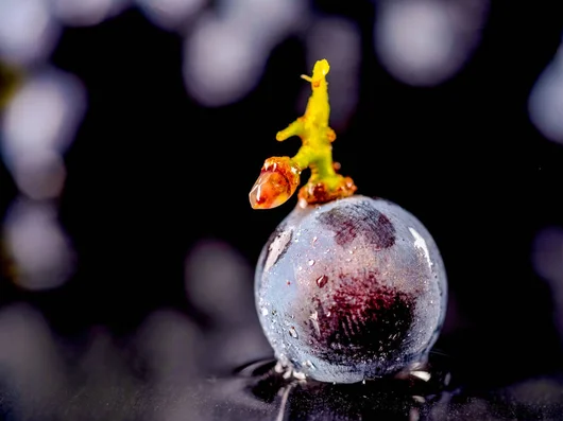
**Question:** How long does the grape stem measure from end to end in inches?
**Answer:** 0.5

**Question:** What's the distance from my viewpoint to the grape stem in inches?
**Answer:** 3.9

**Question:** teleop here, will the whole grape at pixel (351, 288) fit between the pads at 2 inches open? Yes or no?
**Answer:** yes

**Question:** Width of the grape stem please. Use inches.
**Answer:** 0.3

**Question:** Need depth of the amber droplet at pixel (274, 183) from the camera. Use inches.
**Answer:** 3.7

